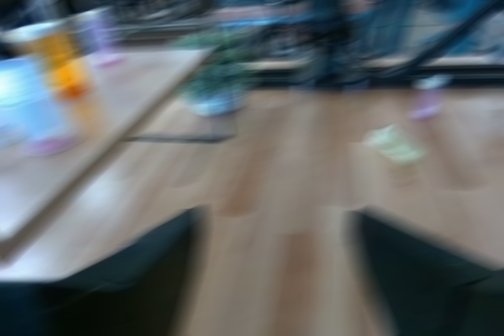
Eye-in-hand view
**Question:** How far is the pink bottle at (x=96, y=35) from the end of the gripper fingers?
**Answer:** about 0.378 m

